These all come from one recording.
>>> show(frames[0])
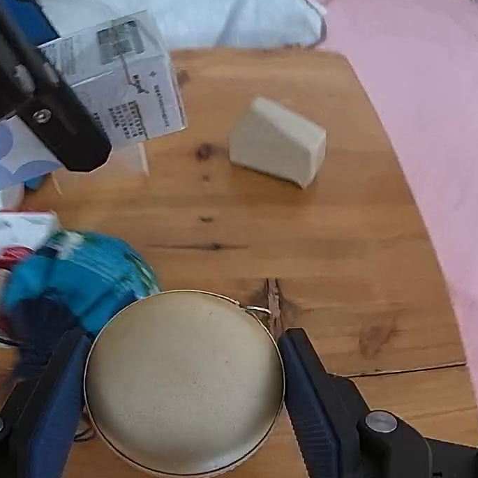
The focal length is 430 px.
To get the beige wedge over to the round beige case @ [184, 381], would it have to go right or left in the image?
left
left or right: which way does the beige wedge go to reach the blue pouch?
left
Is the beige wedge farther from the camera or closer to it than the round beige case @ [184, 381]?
farther
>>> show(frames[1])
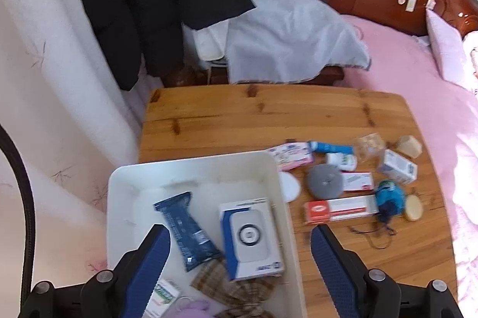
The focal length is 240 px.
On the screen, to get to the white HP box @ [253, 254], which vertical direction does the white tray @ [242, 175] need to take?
down
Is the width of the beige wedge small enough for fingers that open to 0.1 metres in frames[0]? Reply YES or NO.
YES
